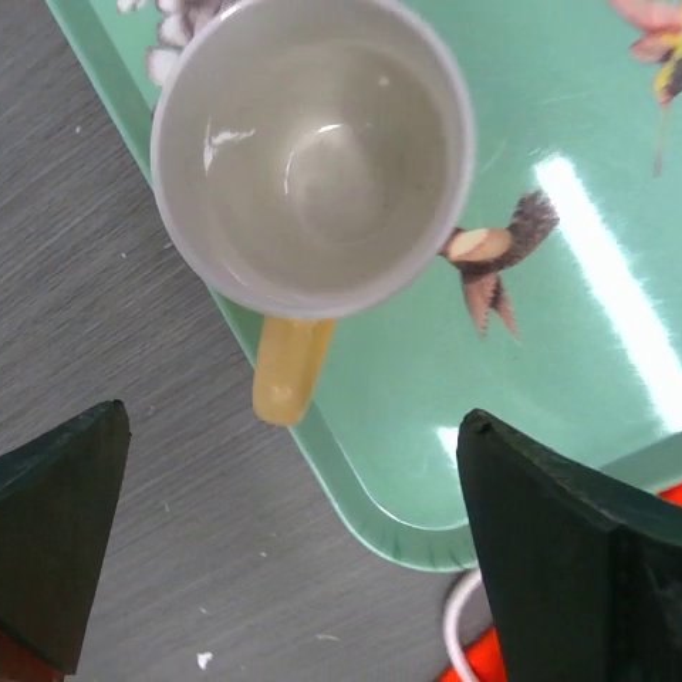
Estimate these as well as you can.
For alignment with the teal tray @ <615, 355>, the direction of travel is right.
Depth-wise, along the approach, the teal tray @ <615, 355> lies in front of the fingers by 0.073m.
